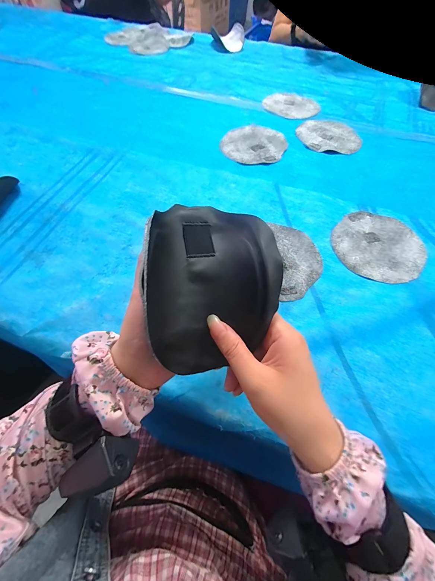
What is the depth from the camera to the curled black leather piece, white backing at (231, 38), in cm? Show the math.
Edge pixels: (210, 33), (244, 33)
Real size parallel to the image plane ≈ 12.0 cm
Size in pixels = 244 - 210 = 34 px
Focal length ≈ 250 px
Distance from the camera = focal length * real size / size in pixels = 250 * 12.0 / 34 = 88.2 cm
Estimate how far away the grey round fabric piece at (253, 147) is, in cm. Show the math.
Edge pixels: (219, 144), (287, 144)
Real size parallel to the image plane ≈ 15.7 cm
Size in pixels = 287 - 219 = 68 px
Distance from the camera = focal length * real size / size in pixels = 250 * 15.7 / 68 = 57.7 cm
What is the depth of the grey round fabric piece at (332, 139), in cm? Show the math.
Edge pixels: (295, 134), (361, 139)
Real size parallel to the image plane ≈ 15.5 cm
Size in pixels = sqrt((361 - 295)^2 + (139 - 134)^2) = 66 px
Distance from the camera = focal length * real size / size in pixels = 250 * 15.5 / 66 = 58.7 cm
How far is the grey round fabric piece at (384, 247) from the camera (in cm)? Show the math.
Edge pixels: (331, 232), (425, 263)
Real size parallel to the image plane ≈ 16.8 cm
Size in pixels = sqrt((425 - 331)^2 + (263 - 232)^2) = 99 px
Distance from the camera = focal length * real size / size in pixels = 250 * 16.8 / 99 = 42.4 cm
